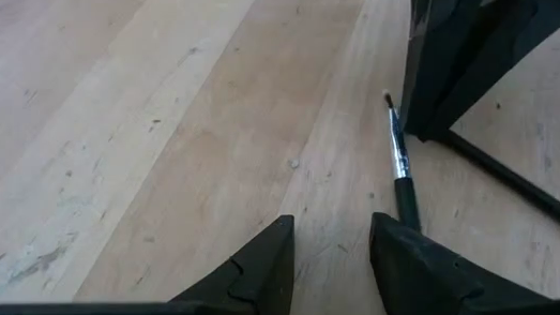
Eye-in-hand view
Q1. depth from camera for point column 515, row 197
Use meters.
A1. ~0.118 m.

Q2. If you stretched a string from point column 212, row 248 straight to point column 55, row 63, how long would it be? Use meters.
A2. ~0.100 m.

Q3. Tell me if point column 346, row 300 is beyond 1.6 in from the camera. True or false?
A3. True.

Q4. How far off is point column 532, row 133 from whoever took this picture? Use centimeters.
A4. ~12.7 cm.

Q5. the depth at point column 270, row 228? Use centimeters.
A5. ~9.4 cm.

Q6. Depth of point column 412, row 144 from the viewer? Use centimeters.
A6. ~12.5 cm.

